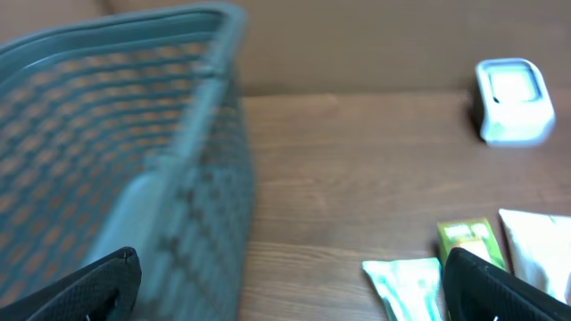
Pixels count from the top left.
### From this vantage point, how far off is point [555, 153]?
45.7 centimetres

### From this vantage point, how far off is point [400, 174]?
47.6 centimetres

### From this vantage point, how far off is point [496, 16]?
50.3 centimetres

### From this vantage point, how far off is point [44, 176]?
37.2 centimetres

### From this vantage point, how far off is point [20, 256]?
33.4 centimetres

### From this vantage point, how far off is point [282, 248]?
41.5 centimetres

